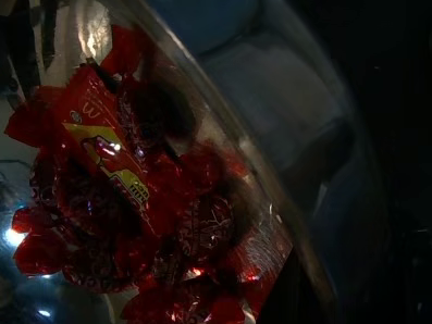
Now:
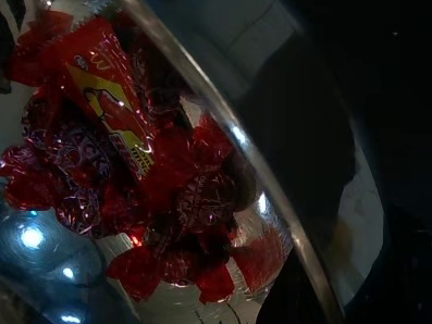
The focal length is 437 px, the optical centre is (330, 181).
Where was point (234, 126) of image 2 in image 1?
moved
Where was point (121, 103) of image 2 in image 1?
moved
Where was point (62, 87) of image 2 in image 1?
moved
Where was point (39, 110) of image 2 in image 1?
moved
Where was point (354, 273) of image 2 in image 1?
on the gripper
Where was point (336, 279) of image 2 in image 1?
on the gripper
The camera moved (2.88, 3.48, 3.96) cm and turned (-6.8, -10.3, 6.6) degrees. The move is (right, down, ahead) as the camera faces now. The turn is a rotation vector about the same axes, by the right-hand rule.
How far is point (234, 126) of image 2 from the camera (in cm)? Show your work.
In image 1: it moved, so can't triangulate
Estimated depth ≈ 6.1 cm
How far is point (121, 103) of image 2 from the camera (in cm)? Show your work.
In image 1: it moved, so can't triangulate
Estimated depth ≈ 14.1 cm
